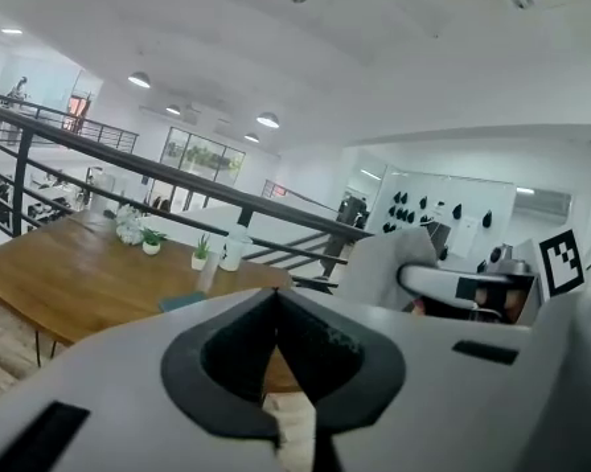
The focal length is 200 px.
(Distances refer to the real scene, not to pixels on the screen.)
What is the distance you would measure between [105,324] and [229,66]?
4926 mm

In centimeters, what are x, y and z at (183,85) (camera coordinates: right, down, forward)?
(-279.8, -368.9, 362.0)

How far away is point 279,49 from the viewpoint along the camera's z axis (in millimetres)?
2606

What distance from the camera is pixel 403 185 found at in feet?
14.21

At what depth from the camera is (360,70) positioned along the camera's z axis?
274.5cm

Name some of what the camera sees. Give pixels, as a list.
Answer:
- notebook (184, 303)

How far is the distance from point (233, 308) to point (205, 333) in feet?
0.07

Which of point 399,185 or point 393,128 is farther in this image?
point 399,185

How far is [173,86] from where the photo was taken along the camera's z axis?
11.715 feet

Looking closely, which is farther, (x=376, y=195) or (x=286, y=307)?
(x=376, y=195)

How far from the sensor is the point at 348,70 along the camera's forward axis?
2.82m

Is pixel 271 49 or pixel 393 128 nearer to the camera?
pixel 393 128

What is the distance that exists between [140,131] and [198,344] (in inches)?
265.46

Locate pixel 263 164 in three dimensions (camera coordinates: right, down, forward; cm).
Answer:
(-87.9, -199.0, 530.5)

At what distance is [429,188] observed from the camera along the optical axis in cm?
383.0

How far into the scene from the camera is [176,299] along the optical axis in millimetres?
495

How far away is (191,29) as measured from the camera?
2.13 metres

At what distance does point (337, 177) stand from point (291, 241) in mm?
1755
